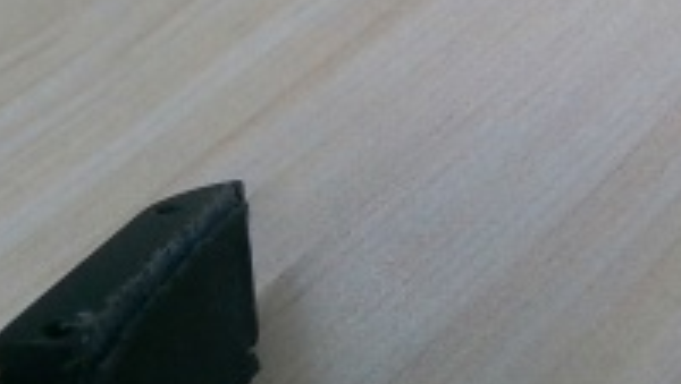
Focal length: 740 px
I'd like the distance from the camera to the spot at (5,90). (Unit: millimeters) It's about 137 mm away.
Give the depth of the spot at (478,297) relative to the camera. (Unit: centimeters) The depth is 10.5 cm.
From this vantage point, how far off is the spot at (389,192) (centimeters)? About 11.5 cm from the camera.
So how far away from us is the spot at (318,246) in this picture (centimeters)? About 11.3 cm.
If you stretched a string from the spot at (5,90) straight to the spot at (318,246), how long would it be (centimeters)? The distance is about 6.3 cm.
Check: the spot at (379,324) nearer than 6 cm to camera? no
